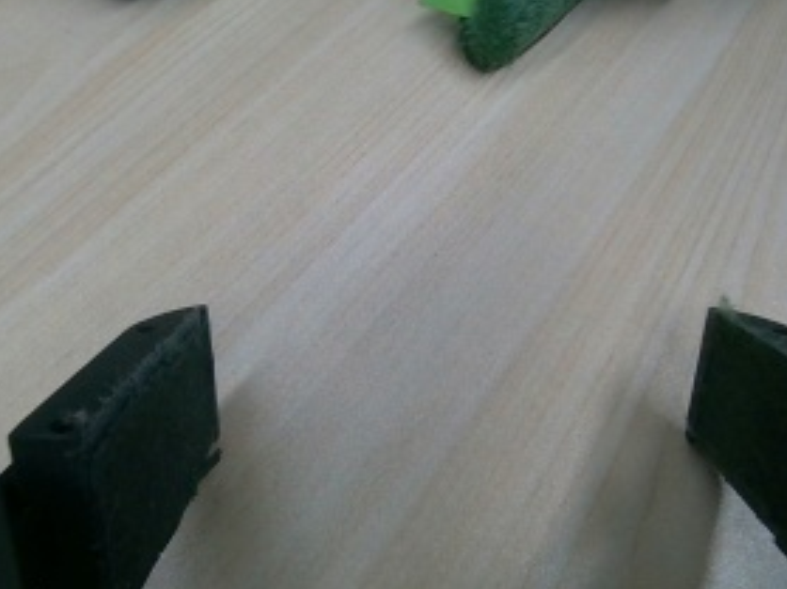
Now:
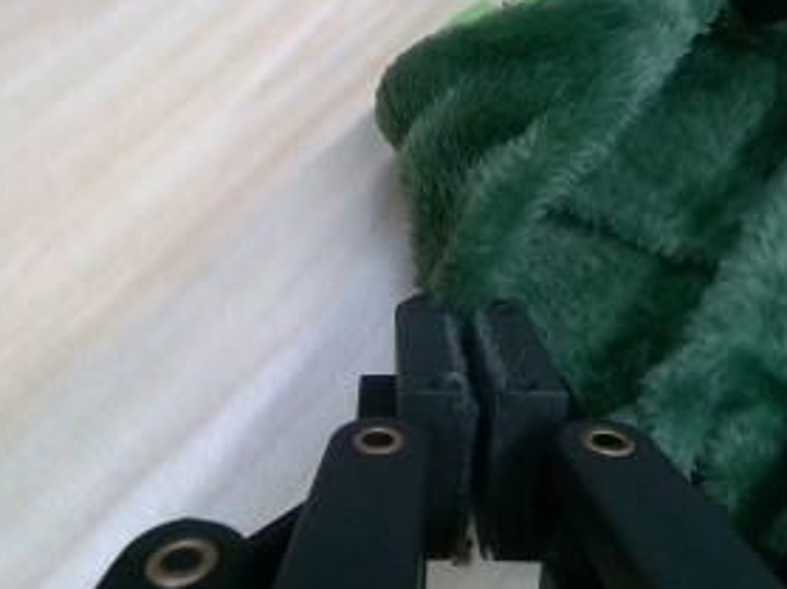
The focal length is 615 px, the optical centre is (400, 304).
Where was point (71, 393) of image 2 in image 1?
out of view
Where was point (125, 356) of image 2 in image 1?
out of view
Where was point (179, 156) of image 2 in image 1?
out of view
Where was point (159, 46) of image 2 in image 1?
out of view
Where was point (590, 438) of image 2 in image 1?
on the gripper
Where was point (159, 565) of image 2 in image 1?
on the gripper
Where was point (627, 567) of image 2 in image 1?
on the gripper
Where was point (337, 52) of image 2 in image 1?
out of view
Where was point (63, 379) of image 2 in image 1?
out of view
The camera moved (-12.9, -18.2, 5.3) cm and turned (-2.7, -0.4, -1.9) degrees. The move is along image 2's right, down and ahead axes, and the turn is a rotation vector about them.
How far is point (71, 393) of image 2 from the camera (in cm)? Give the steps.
Same point in image 1: out of view, so can't triangulate
Depth by eye ≈ 13.5 cm
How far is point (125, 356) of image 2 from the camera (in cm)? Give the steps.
Same point in image 1: out of view, so can't triangulate
Depth by eye ≈ 13.8 cm
